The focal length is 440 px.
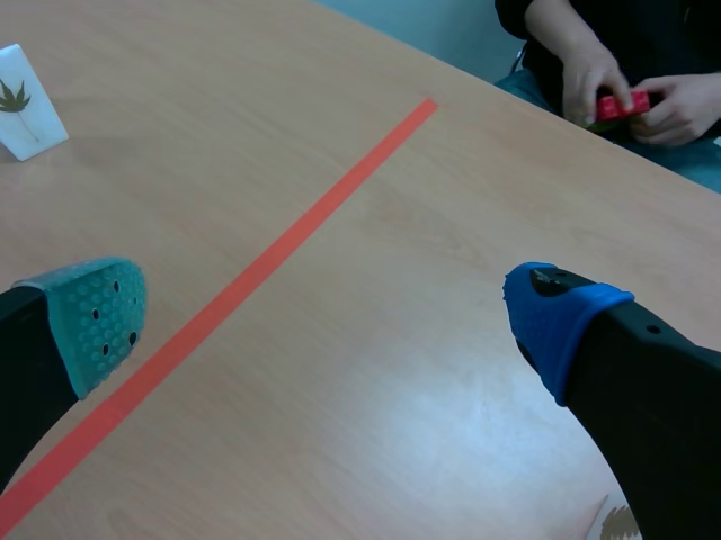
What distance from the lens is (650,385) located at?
0.071 m

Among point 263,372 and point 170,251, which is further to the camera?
point 170,251

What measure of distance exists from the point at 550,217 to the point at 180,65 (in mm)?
471

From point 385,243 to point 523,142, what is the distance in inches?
9.82

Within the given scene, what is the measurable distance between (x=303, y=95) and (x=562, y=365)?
20.13 inches

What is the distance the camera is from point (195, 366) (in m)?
0.332

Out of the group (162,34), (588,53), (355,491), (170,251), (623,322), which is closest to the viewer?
(623,322)

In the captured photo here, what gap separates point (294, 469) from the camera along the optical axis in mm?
303

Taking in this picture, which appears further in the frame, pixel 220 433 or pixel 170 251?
pixel 170 251

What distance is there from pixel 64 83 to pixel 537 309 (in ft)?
1.909

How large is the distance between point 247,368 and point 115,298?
0.249m

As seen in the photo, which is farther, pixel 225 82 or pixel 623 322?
pixel 225 82

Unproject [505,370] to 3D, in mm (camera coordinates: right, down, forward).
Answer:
(115, 86, 367)

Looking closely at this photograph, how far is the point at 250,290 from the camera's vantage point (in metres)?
0.375

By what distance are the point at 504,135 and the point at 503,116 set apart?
0.130 ft

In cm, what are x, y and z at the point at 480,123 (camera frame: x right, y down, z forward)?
(14.2, -18.2, 55.3)

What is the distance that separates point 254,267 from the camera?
0.388 m

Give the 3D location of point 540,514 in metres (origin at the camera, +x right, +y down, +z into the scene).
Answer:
(0.122, 0.175, 0.308)

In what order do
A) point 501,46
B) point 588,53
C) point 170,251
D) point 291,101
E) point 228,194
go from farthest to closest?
1. point 501,46
2. point 588,53
3. point 291,101
4. point 228,194
5. point 170,251

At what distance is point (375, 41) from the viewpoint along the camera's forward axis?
62.5 centimetres

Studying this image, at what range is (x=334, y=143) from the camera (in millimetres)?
493

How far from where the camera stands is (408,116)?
54.0 cm

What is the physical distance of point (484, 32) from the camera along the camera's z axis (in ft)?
3.216
